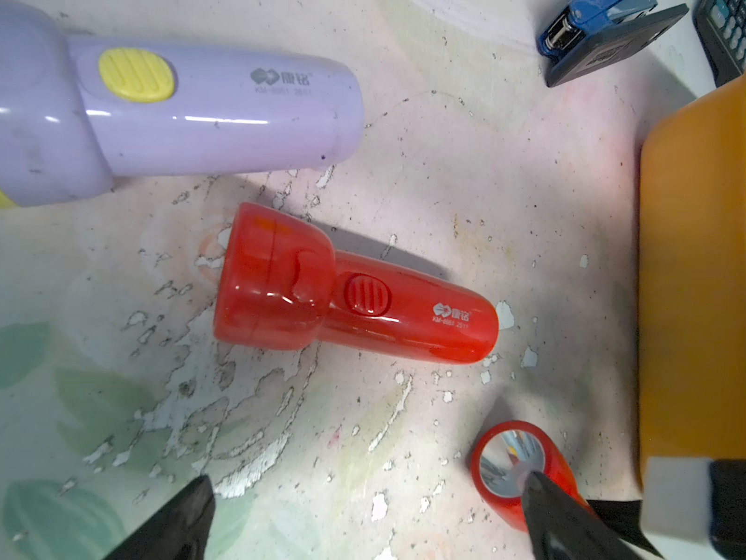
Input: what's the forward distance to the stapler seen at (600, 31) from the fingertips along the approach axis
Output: Approximately 18.9 centimetres.
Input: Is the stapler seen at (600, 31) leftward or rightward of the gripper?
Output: Right.
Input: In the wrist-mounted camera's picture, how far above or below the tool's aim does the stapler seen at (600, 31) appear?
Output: 14.0 centimetres up.
